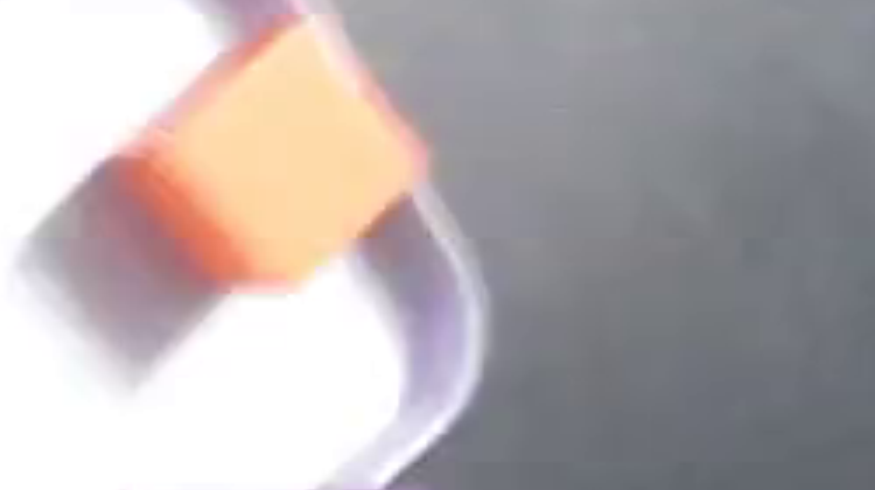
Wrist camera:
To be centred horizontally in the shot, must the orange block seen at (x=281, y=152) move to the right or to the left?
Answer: Right
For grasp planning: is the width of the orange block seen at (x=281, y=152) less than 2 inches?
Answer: Yes
